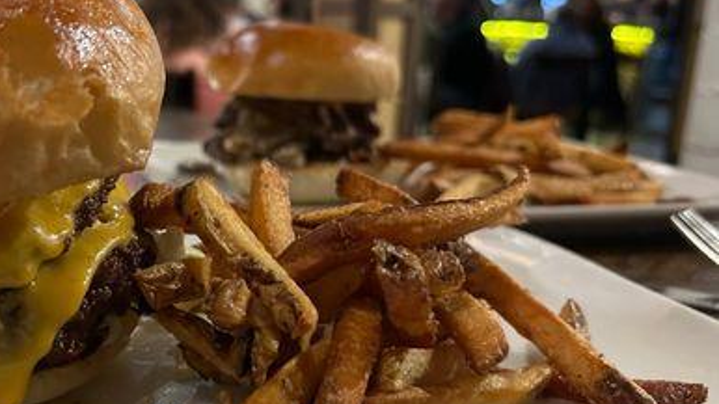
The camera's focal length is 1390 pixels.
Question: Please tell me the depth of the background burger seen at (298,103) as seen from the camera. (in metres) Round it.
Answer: 0.75 m

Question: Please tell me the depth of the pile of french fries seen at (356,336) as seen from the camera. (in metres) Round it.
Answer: 0.41 m

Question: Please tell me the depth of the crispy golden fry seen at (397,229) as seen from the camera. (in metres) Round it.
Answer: 0.42 m

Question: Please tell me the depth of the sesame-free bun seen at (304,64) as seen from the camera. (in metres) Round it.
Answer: 0.73 m

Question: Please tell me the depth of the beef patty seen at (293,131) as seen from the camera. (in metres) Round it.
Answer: 0.75 m

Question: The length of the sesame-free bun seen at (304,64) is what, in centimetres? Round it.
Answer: 10 cm

